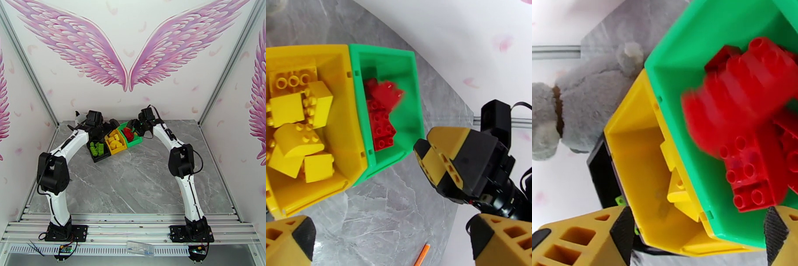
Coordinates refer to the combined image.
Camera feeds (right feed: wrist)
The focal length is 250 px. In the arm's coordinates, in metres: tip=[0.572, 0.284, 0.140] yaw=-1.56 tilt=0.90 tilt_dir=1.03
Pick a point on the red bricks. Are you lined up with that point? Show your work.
Red bricks: pixel (760, 164)
Going straight down, the gripper lands at: (773, 181)
Error right in the picture: about -0.008 m
Error up in the picture: about 0.010 m
Picture right, in the arm's axes = (cos(yaw), sin(yaw)) = (cos(-1.56), sin(-1.56)) = (0.011, -1.000)
Picture up, in the arm's axes = (-sin(yaw), cos(yaw)) = (1.000, 0.011)
Move = error right * picture right + error up * picture up = -0.008 * (0.011, -1.000) + 0.010 * (1.000, 0.011) = (0.010, 0.008) m
New position = tip + move = (0.572, 0.284) + (0.010, 0.008) = (0.582, 0.292) m
Distance to move = sqrt(0.010^2 + 0.008^2) = 0.013 m
Lined up (within 0.02 m)? 0.013 < 0.02, so yes
